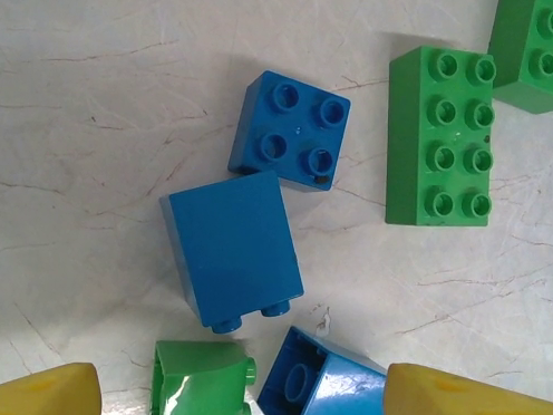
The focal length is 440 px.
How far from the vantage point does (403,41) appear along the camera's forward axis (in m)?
0.18

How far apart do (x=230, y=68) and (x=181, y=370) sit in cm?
10.2

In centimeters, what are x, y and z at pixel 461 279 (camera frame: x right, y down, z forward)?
(7.7, 3.0, 18.9)

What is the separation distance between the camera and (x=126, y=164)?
14.3 cm

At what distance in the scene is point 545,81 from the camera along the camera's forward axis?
7.00 inches

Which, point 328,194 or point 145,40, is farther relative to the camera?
point 328,194

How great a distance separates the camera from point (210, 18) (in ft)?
0.50

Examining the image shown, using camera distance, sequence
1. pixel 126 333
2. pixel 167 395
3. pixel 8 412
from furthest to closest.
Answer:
pixel 126 333
pixel 167 395
pixel 8 412

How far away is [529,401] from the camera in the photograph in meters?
0.07

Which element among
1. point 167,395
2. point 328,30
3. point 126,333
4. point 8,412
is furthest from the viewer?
point 328,30

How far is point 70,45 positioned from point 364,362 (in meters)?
0.14

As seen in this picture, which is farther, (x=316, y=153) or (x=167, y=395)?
(x=316, y=153)

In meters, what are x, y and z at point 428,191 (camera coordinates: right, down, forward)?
(0.054, -0.006, 0.160)

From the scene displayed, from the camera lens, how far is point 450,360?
18.8 cm

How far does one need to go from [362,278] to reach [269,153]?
0.07 m

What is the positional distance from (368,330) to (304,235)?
4.7 cm

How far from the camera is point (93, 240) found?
0.455 feet

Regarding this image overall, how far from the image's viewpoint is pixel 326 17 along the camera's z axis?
167 mm

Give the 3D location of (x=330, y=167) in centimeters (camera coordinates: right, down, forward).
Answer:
(1.7, -1.2, 14.1)

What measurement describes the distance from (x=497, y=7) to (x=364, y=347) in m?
0.15

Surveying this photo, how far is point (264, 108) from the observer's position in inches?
5.50

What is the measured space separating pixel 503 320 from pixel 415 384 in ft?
0.46

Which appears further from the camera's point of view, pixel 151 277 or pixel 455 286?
pixel 455 286
